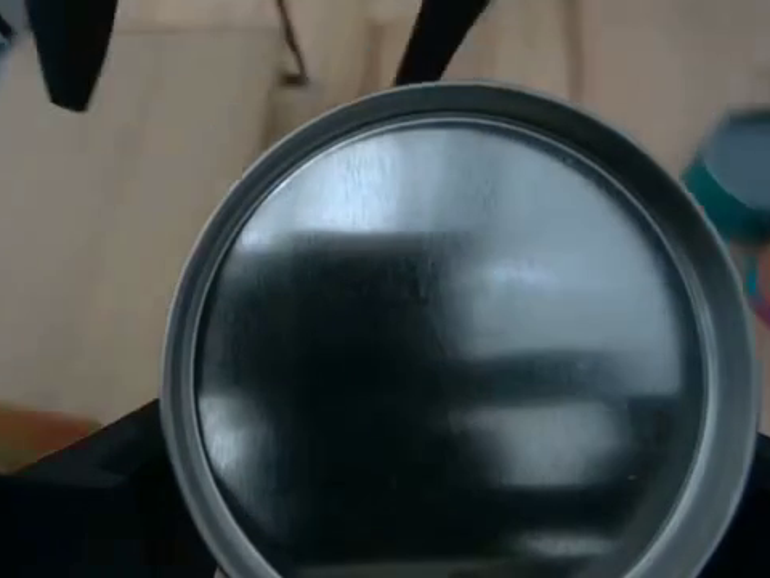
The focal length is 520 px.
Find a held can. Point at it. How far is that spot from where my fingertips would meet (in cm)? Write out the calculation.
Where the fingertips would meet: at (422, 385), depth ≈ 11.0 cm
Held can: at (461, 328), depth ≈ 6.6 cm
Ahead = object depth - fingertip depth = 6.6 - 11.0 = -4.4 cm
Right of the fingertips ≈ 0.1 cm
Down from the fingertips ≈ -1.5 cm
Straight-line distance = √(ahead² + right² + down²) = √((-4.4)² + 0.1² + (-1.5)²) = 4.6 cm
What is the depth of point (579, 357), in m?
0.07
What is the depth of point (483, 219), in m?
0.07
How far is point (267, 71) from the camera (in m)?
0.31
